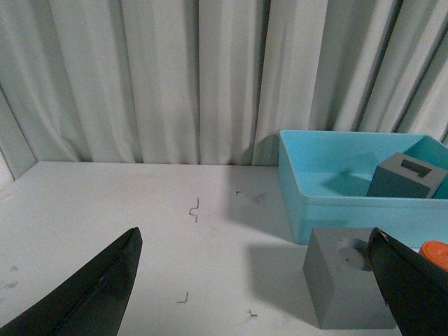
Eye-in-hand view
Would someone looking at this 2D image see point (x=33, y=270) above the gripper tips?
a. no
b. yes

a

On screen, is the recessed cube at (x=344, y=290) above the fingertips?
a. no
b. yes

a

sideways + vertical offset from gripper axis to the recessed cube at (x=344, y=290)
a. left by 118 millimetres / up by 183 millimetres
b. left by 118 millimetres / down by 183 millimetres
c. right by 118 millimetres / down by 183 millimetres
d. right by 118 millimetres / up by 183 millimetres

c

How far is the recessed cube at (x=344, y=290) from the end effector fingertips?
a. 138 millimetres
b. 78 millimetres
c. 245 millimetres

c

